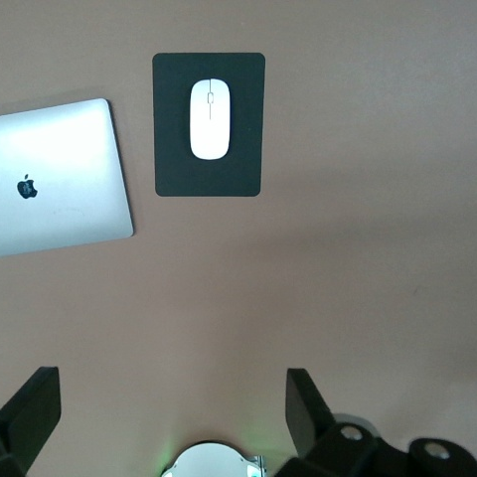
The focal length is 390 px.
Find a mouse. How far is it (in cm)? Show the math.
Pixel: (210, 101)
Endpoints: (210, 79), (210, 159)
Size in the image = 159 − 79 = 80 px
Physical size ≈ 11.4 cm
Distance = focal length × physical size / size in the image = 390 × 11.4 / 80 = 55.6 cm
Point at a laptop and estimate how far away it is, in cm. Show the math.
Pixel: (29, 181)
Endpoints: (11, 114), (34, 250)
Size in the image = √((34 − 11)² + (250 − 114)²) = 138 px
Physical size ≈ 21.2 cm
Distance = focal length × physical size / size in the image = 390 × 21.2 / 138 = 59.9 cm
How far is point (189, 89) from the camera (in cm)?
56.8
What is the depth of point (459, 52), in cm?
55.5
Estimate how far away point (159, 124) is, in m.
0.581
